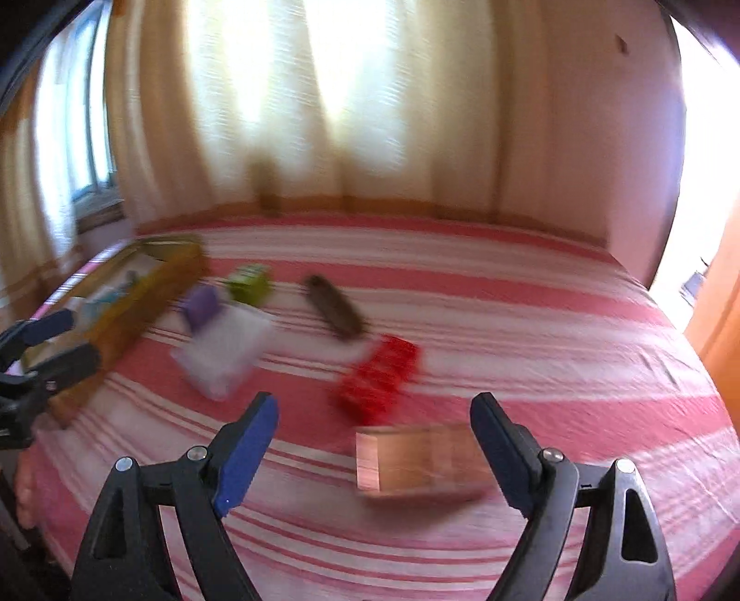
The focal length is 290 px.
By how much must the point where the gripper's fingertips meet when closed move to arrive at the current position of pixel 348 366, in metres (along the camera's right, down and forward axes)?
(-0.019, -0.001, 0.077)

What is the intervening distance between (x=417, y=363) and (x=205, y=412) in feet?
0.505

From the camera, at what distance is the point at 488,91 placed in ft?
0.955

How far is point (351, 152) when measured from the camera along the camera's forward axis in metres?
0.401

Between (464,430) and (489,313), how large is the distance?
143mm

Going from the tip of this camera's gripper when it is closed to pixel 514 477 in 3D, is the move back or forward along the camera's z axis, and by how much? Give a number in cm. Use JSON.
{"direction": "back", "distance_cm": 6.3}

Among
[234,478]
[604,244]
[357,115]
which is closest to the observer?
[234,478]

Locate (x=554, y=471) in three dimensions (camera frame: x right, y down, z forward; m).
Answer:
(0.050, 0.043, 0.059)

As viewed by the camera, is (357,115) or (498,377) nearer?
(498,377)

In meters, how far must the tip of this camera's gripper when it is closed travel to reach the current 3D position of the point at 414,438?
0.037

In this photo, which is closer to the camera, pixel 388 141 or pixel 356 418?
pixel 356 418

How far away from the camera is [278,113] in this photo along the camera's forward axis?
1.157ft

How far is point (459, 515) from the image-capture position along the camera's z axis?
11.9cm

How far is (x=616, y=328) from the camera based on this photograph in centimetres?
23.4

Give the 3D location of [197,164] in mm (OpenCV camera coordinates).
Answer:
(-336, -293, 407)

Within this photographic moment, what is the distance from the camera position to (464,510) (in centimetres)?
12.1

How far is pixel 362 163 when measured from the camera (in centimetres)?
41.0

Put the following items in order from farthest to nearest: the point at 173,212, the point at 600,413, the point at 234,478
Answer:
the point at 173,212 > the point at 600,413 > the point at 234,478

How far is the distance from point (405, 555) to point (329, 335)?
0.174 m

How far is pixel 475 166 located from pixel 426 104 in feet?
0.410

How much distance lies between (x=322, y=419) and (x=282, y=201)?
1.409ft

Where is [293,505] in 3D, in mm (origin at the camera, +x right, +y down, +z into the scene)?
(-43, 101, 125)

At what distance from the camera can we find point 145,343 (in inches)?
8.72

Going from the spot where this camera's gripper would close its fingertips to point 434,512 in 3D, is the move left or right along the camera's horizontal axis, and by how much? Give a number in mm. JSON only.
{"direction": "right", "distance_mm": 31}

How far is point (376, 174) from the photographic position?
0.417 meters

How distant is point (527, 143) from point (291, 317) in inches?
16.48
